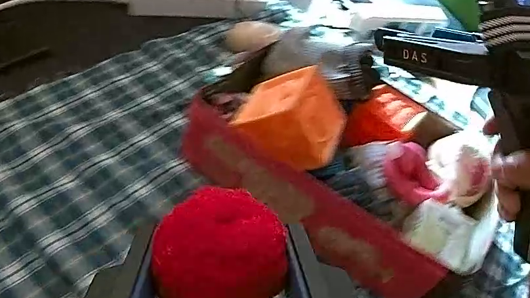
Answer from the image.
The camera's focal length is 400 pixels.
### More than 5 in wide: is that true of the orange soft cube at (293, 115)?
Nope.

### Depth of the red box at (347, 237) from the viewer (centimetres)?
25.0 cm.

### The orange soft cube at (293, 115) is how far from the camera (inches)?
10.2 in.

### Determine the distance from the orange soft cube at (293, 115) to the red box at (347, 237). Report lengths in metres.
0.088 m.

